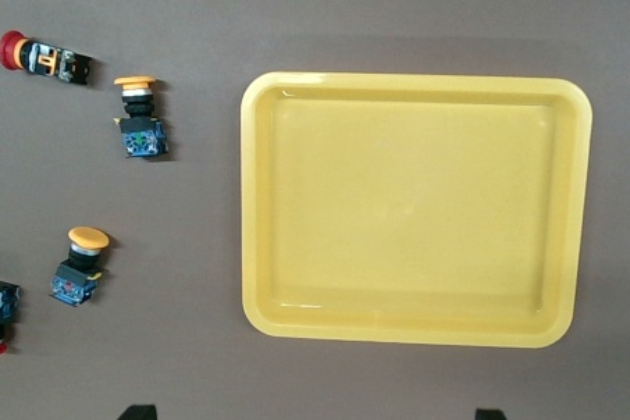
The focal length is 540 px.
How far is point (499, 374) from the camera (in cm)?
57.7
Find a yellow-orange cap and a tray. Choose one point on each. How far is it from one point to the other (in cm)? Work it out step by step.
Yellow-orange cap: at (84, 237), depth ≈ 55.8 cm
Tray: at (415, 202), depth ≈ 55.1 cm
Gap across the image ≈ 34.5 cm
Depth gap = 55.8 - 55.1 = 0.7 cm
Distance = √(gap across the image² + depth gap²) = √(34.5² + 0.7²) = 34.5 cm
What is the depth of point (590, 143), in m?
0.530
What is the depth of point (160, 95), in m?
0.548
